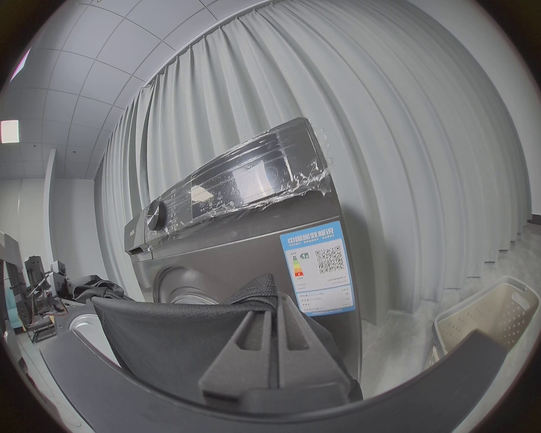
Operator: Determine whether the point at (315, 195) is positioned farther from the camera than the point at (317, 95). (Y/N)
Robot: N.
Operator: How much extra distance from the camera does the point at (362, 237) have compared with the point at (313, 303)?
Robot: Approx. 45.6 cm.
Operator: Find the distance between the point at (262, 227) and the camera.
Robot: Approx. 16.8 cm.
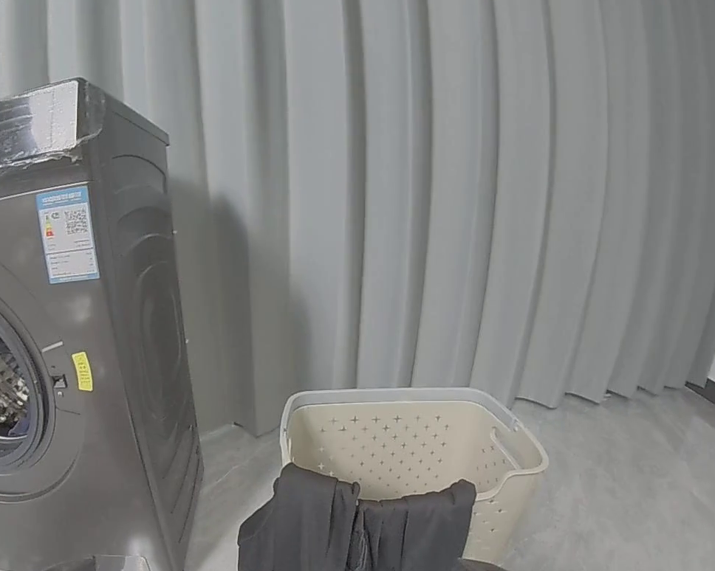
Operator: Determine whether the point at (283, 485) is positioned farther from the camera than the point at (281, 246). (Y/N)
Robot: N.
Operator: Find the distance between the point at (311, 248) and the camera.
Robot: Approx. 104.5 cm.
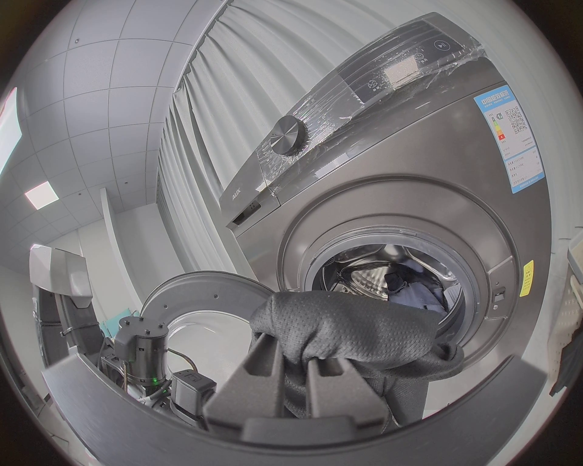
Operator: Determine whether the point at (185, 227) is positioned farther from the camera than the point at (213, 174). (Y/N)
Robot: Y.
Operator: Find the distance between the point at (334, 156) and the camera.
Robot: Approx. 18.8 cm.
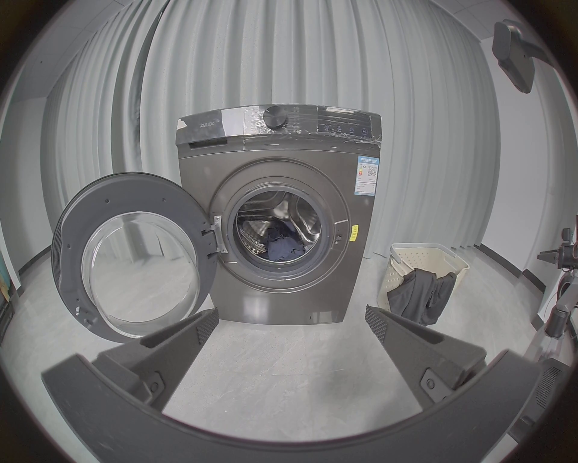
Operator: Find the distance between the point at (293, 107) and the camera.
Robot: Approx. 33.7 cm.
